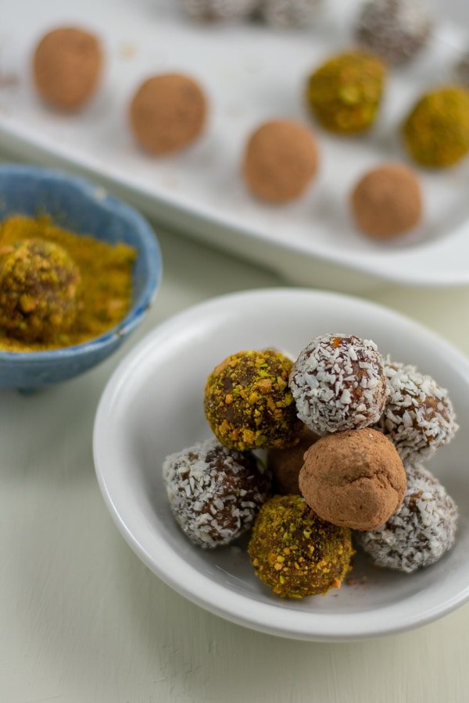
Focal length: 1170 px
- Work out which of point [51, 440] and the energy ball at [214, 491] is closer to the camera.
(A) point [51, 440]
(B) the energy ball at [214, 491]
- B
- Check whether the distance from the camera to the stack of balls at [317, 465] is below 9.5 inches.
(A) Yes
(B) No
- B
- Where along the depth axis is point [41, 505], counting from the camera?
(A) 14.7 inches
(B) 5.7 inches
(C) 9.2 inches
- A
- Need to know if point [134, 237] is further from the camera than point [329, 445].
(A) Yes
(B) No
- A
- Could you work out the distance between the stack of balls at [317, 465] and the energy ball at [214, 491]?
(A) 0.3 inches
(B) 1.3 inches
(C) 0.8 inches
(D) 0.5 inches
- B
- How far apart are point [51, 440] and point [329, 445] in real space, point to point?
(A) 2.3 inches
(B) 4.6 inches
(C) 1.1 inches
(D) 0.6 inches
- B
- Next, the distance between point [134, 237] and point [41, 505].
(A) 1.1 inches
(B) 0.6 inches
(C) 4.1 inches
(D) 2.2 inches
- C
